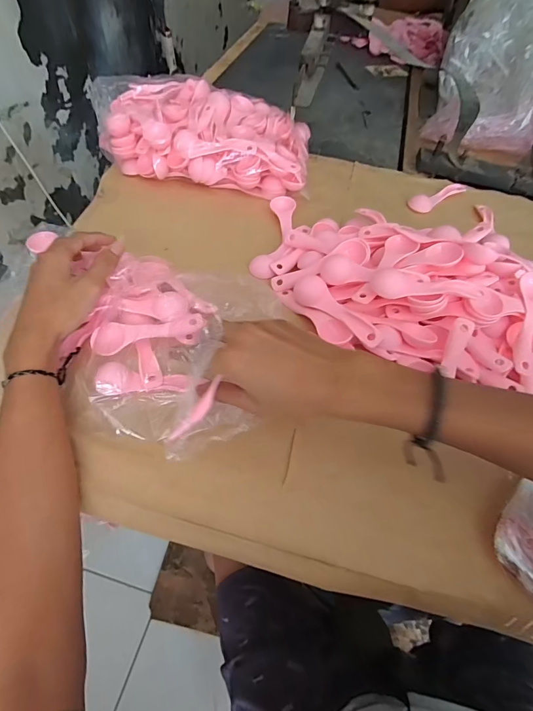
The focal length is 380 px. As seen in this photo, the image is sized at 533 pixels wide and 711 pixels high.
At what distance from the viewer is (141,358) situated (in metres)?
0.38

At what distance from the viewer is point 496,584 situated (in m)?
0.29

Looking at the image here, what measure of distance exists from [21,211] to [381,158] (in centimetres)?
90.3

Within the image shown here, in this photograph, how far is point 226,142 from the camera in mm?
522

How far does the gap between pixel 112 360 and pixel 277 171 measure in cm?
34.8

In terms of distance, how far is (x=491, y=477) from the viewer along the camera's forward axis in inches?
12.18

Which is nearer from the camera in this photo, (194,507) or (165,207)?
(194,507)

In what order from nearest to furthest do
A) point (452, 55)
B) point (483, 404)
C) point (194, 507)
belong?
1. point (483, 404)
2. point (194, 507)
3. point (452, 55)

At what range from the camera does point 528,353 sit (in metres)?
0.38

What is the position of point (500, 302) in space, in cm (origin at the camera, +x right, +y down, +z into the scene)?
(23.8, -5.4, 38.3)

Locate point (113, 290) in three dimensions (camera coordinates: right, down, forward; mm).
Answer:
(-162, -69, 399)

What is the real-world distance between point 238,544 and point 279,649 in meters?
0.31

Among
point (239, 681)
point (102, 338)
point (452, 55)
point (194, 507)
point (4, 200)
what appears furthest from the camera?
point (4, 200)

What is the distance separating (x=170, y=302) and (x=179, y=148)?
0.833ft

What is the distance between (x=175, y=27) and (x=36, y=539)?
184.9cm

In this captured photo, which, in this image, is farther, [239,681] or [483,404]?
[239,681]

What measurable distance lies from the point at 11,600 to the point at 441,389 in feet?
1.05

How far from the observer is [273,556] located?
30.6 centimetres

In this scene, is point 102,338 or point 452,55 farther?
point 452,55

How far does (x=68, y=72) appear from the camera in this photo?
3.335 ft

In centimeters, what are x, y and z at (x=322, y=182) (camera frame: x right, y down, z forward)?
(9.0, -27.7, 60.2)

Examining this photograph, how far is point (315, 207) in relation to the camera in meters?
0.58

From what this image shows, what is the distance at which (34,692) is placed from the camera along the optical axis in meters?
0.23
